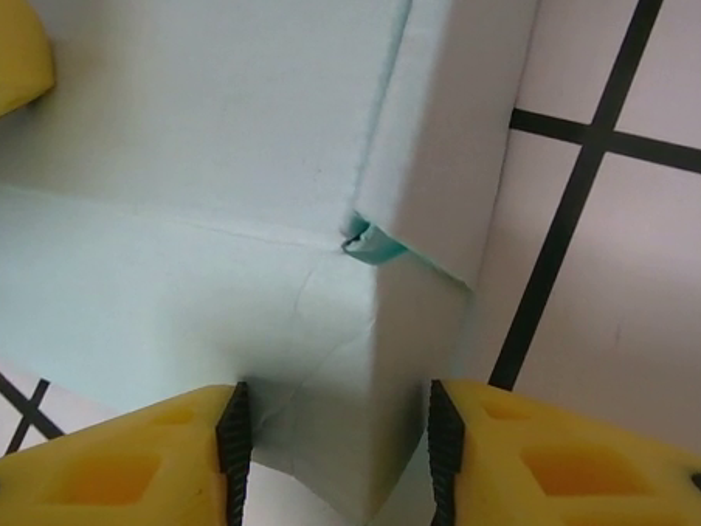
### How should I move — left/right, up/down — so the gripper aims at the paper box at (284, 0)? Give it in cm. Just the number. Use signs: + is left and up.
[0.9, 5.7]

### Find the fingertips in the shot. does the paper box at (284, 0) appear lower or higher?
higher

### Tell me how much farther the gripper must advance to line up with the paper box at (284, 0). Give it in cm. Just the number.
2.7

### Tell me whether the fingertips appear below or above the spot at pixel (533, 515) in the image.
above

